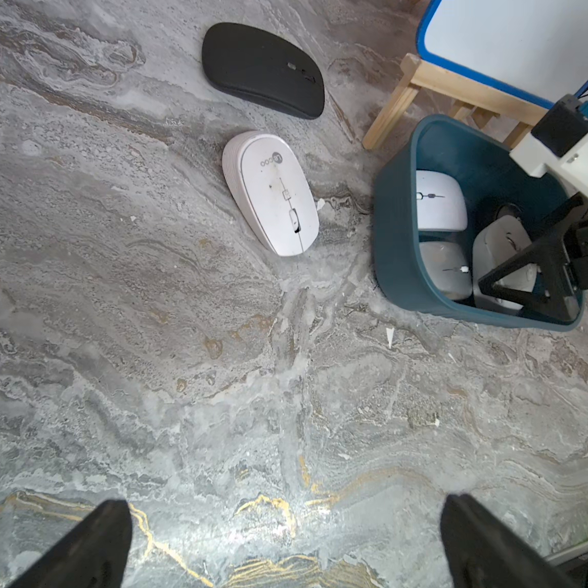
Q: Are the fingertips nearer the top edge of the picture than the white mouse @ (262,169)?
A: no
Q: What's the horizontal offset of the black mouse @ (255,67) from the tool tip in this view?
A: 1.0 inches left
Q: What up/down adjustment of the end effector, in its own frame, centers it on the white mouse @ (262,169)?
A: 2.4 inches up
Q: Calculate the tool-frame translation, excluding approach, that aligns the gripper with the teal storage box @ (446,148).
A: 6.1 inches right; 2.8 inches up
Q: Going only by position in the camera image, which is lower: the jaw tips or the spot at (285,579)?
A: the spot at (285,579)
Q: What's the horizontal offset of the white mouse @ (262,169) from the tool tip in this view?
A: 0.7 inches left
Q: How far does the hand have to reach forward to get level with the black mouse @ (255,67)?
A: about 10.6 inches
